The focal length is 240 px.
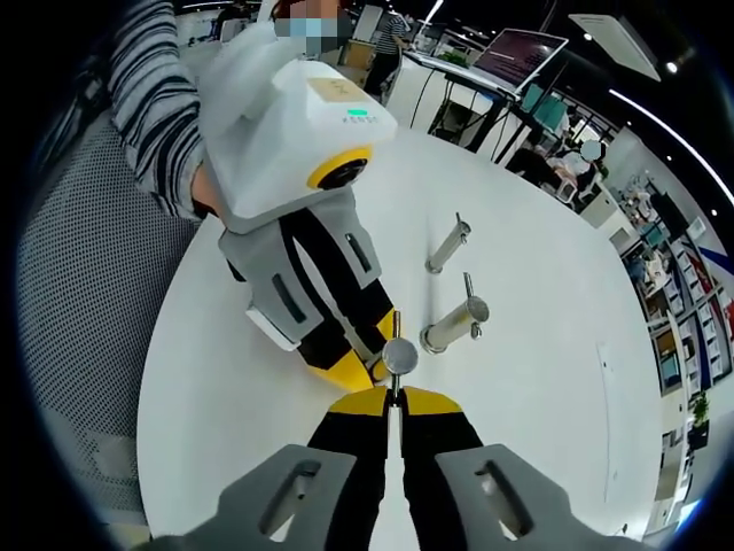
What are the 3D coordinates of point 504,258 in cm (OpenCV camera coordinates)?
(16.4, -2.9, 29.4)

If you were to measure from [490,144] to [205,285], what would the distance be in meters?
2.14

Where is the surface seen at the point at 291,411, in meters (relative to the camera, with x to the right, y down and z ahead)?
(-0.061, 0.090, 0.140)

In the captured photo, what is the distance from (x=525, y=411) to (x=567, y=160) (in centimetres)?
246.7

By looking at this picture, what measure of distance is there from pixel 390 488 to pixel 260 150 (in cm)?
20.6

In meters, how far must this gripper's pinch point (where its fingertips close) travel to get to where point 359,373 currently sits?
0.02

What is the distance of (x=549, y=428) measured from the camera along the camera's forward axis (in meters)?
0.18

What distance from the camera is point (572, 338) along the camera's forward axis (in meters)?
0.26

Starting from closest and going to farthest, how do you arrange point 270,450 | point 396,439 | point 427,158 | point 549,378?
point 270,450, point 396,439, point 549,378, point 427,158

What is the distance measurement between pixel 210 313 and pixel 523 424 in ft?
0.98

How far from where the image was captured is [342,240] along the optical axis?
140 millimetres

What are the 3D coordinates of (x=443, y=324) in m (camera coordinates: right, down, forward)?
(0.046, 0.033, 0.174)

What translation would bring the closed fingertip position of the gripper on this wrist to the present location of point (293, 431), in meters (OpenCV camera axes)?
(-0.063, 0.040, 0.007)

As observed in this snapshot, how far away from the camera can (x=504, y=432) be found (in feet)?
0.56

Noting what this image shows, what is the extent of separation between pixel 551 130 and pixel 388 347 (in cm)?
184.0

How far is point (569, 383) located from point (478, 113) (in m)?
2.01

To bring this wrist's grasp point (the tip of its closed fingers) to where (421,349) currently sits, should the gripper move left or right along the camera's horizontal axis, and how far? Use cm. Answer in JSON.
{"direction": "right", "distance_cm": 2.9}

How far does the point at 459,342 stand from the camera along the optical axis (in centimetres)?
20.8

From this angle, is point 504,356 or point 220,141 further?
point 504,356

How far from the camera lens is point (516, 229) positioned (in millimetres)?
351

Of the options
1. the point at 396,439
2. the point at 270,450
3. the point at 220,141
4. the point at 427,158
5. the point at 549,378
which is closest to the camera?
the point at 220,141

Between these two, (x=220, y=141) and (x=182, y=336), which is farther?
(x=182, y=336)

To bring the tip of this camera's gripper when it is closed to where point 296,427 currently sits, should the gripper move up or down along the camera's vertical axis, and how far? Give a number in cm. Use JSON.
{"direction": "down", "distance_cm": 3.8}

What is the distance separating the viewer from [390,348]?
120mm

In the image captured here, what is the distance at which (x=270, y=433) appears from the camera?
127 mm

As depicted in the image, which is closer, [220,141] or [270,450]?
[220,141]

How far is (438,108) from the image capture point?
1.50 meters
